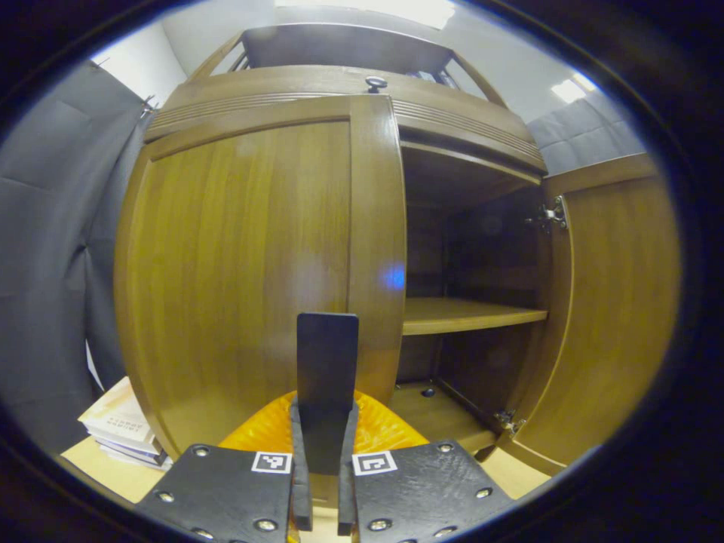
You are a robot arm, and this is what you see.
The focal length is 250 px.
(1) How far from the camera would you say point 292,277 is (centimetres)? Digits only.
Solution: 17.5
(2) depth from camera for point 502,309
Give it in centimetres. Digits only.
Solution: 34.3
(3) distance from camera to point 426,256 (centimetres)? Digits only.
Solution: 64.2
